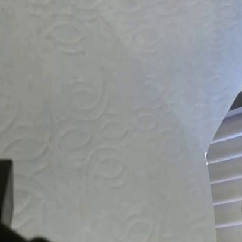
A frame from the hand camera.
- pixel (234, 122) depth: 16 inches
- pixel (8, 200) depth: 5 inches
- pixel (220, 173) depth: 16 inches
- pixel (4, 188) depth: 5 inches
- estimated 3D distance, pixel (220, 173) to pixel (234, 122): 2 inches
